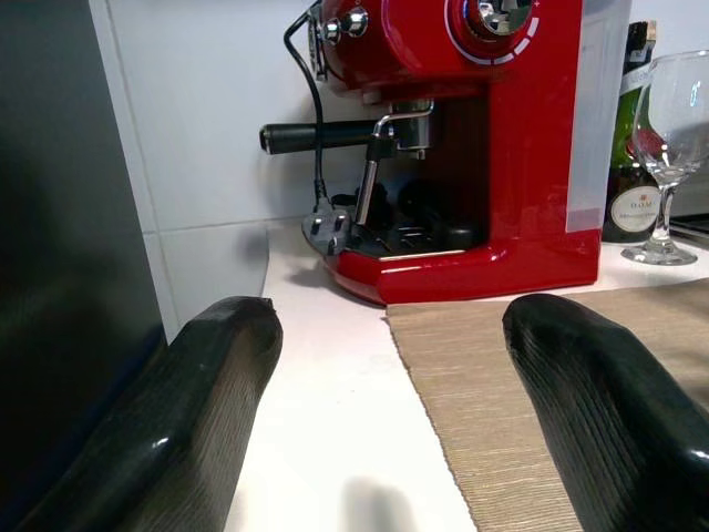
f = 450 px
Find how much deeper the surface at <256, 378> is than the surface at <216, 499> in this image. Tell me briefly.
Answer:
by 21 millimeters
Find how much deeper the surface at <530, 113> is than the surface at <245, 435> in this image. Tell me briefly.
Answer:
by 266 millimeters
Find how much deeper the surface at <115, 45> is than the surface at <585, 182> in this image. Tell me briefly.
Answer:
by 101 millimeters
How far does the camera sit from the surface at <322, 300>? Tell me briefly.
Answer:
Around 410 millimeters.
